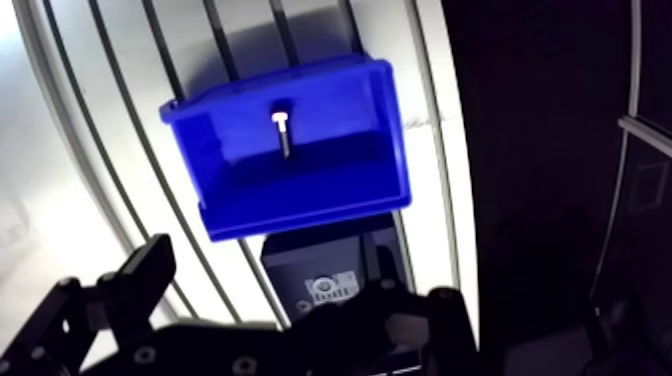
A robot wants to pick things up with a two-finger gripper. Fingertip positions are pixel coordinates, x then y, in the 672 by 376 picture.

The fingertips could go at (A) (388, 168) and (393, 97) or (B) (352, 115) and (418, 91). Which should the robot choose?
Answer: B

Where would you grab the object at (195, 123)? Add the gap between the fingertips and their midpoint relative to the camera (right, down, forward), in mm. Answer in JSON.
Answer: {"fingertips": [[225, 54], [269, 123]], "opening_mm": 57, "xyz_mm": [-57, -74, 248]}

